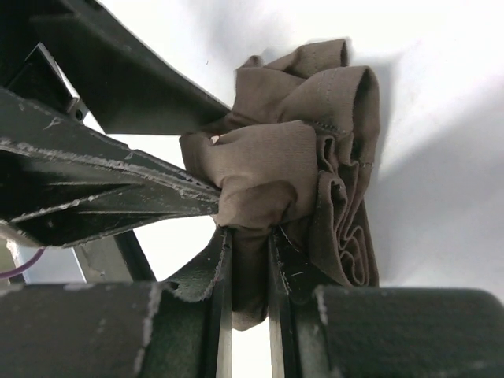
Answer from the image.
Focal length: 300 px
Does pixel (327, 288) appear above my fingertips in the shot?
No

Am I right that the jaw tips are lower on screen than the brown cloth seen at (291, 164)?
Yes

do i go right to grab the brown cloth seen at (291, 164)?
Yes

